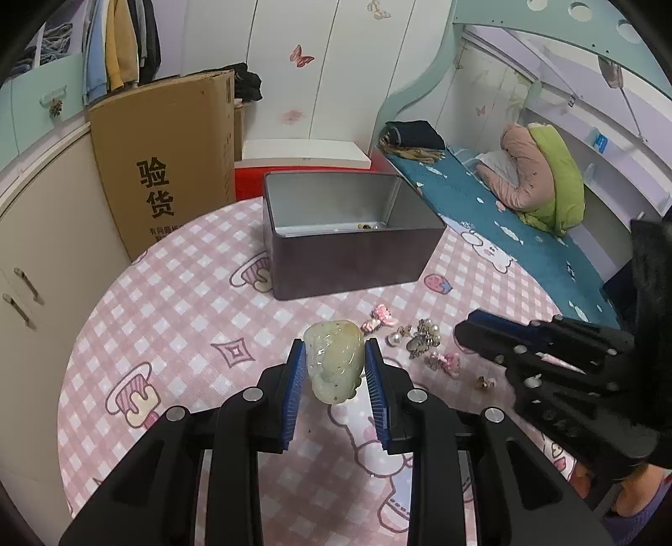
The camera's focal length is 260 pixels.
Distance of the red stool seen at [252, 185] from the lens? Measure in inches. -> Estimated at 44 inches.
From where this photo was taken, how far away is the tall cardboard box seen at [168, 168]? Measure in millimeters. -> It's roughly 613 millimeters from the lens.
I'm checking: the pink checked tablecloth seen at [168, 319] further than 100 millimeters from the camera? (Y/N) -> Y.
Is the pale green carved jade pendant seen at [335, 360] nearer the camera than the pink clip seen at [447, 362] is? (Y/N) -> Y.
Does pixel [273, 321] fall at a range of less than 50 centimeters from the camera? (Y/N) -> Y.
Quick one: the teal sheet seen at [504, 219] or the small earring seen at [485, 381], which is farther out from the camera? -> The teal sheet is the more distant one.
